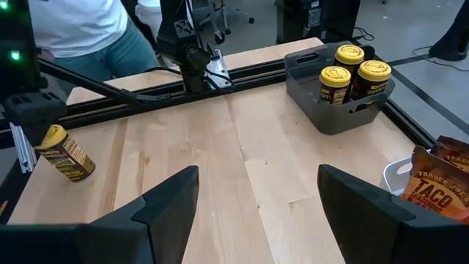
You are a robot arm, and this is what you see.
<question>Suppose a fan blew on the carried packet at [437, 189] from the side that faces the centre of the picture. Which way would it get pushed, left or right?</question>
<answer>Right.</answer>
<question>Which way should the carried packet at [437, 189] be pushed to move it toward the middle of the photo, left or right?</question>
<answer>Left.</answer>
